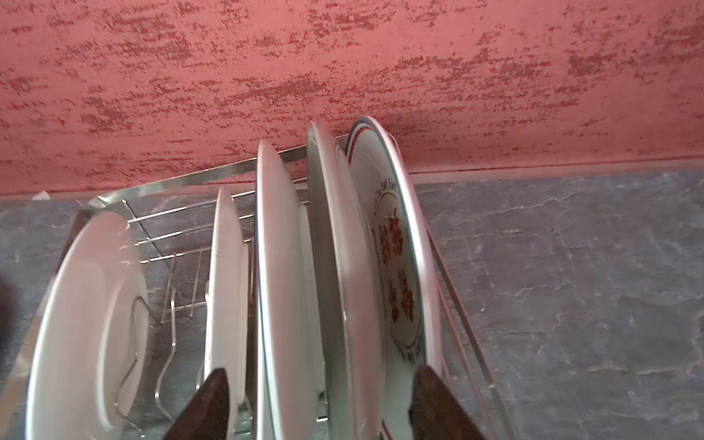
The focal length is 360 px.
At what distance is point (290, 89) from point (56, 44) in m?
0.247

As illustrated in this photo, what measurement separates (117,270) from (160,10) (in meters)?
0.223

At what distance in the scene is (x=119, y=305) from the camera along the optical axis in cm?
23.2

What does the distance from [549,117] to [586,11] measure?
105mm

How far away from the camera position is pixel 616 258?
357mm

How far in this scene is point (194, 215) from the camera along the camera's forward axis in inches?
17.57

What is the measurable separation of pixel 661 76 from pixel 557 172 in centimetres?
11.5

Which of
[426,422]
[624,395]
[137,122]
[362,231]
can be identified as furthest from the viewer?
[137,122]

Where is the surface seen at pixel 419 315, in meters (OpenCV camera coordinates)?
(0.026, 0.035, 0.153)

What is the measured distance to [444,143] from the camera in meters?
0.420

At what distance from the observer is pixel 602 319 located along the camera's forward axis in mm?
330

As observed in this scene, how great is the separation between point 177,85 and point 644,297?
479 millimetres

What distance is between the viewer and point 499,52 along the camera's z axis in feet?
1.089

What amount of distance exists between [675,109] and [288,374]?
443mm

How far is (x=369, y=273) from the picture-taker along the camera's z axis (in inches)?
6.15

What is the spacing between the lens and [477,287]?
0.356m

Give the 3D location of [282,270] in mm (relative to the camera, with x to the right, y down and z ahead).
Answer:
(-31, 20, 156)

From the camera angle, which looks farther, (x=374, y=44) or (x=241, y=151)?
(x=241, y=151)

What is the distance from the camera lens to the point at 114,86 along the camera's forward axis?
0.368 m

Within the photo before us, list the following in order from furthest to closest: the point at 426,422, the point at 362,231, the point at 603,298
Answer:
1. the point at 603,298
2. the point at 362,231
3. the point at 426,422

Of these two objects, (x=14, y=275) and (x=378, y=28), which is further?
(x=14, y=275)

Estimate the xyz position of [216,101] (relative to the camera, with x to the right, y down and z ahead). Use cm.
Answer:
(-15.3, -12.5, 37.9)

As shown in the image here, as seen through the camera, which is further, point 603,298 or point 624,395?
point 603,298
